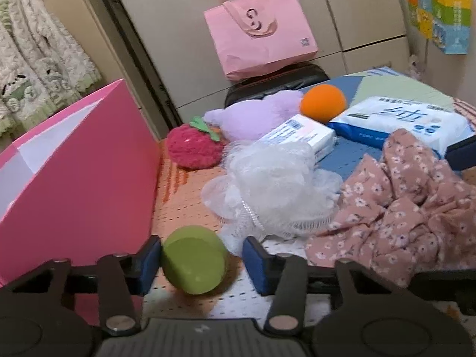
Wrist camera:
### Before I do anything, I need to know how wide the small green sponge is. A rough figure will do.
about 4 centimeters

### depth from camera for the open pink box
A rough figure will do.
about 15 centimeters

### Distance of the open pink box at (78,186) relative to the small green sponge at (195,264)? A rough figure will do.
about 8 centimeters

